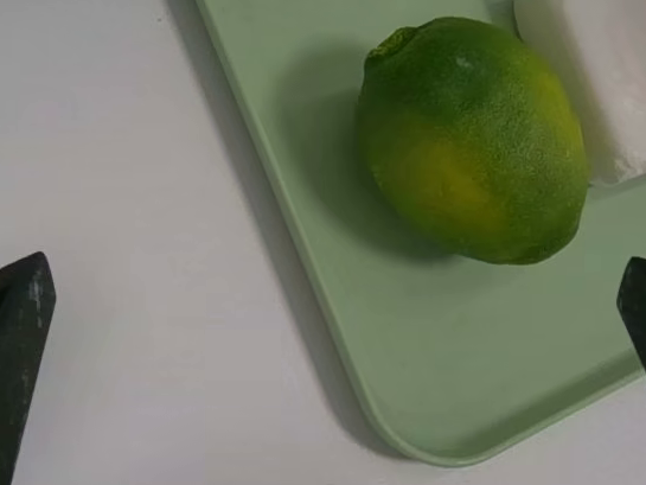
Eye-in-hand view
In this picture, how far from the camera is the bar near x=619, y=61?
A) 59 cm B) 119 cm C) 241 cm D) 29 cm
D
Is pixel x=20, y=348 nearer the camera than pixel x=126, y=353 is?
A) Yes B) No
A
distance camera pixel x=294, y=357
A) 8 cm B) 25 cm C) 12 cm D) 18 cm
B
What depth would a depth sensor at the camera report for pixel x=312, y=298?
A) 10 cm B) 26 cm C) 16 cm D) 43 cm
B
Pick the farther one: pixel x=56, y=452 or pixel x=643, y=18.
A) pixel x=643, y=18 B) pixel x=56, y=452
A
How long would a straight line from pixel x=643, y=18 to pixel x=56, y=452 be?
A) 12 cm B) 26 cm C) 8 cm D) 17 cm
B
